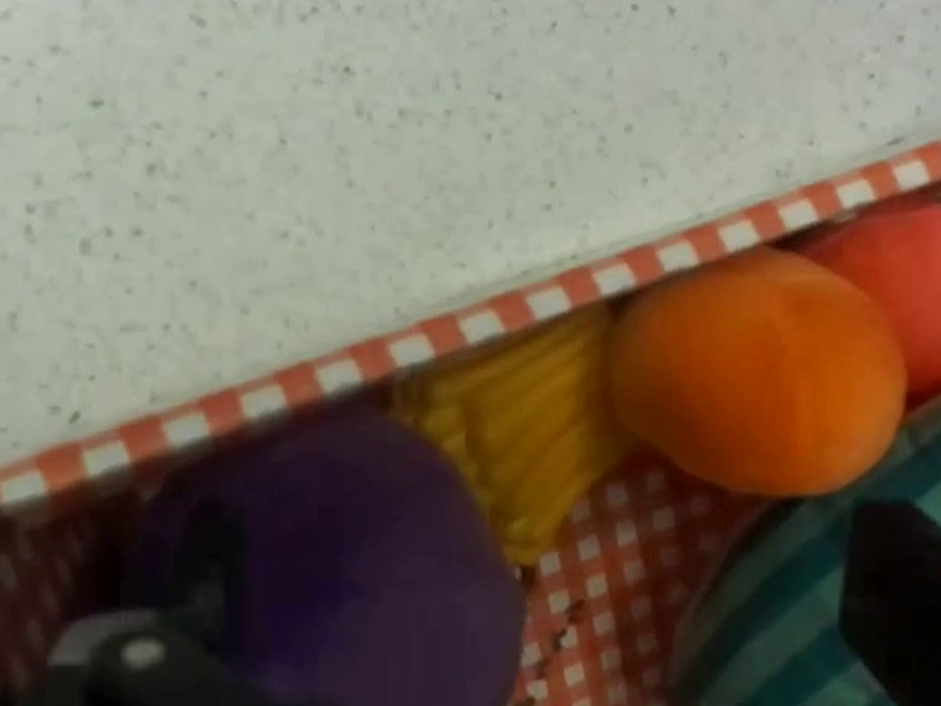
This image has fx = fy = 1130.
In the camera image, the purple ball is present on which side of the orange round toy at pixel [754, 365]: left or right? left
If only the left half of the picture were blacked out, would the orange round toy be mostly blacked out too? no
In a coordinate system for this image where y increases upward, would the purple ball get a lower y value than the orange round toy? yes
